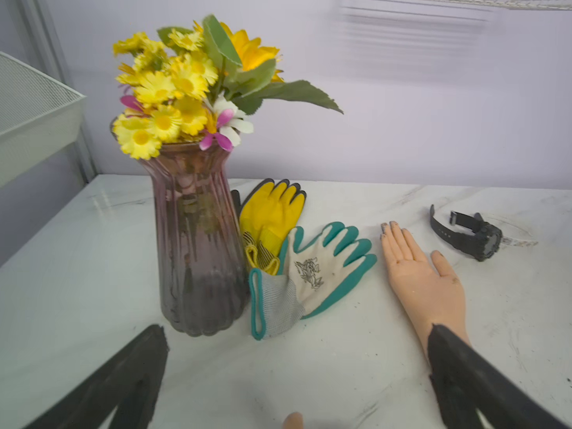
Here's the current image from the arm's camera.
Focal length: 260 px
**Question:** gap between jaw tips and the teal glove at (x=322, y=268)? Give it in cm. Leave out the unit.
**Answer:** 26.7

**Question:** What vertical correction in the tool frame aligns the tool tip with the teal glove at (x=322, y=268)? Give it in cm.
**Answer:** down 16.0

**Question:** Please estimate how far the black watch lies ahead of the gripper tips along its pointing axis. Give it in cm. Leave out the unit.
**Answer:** 25.3

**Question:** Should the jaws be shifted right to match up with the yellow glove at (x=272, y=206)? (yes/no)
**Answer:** No

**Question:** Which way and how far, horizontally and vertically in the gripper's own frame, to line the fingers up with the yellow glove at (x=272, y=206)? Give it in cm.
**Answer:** left 4.6, then down 13.9

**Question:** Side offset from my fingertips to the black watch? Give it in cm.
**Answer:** right 26.8

